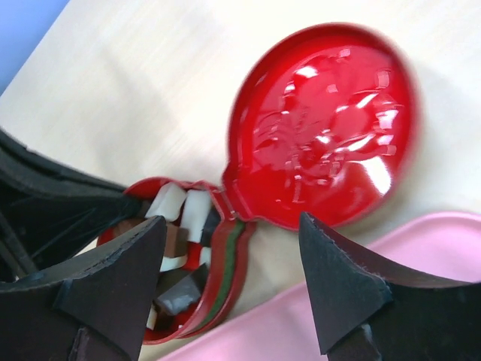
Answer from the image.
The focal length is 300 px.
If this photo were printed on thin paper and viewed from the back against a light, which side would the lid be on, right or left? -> Left
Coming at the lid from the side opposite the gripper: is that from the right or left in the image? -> Right
